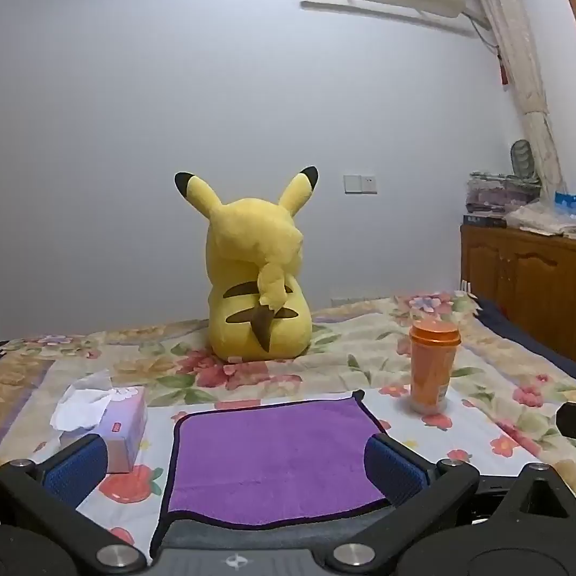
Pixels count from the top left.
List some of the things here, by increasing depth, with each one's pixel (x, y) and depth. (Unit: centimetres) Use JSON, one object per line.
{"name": "purple cloth mat", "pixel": [268, 465], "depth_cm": 48.2}
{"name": "tissue box", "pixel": [121, 426], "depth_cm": 48.6}
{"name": "orange plastic cup", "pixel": [434, 343], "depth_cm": 52.7}
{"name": "yellow Pikachu plush toy", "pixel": [259, 310], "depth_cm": 81.3}
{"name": "white wall switch", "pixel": [352, 184], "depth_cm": 176.4}
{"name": "white wall switch", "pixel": [368, 184], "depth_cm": 176.9}

